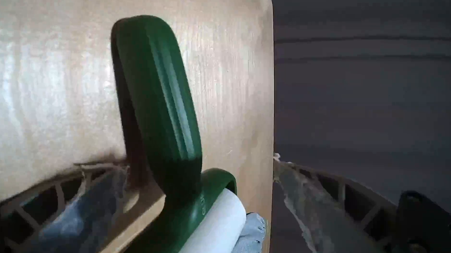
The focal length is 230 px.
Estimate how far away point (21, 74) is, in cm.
7.3
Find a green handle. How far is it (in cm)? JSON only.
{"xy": [144, 40], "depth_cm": 10.4}
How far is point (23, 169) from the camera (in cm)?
7.4
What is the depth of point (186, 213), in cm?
11.4
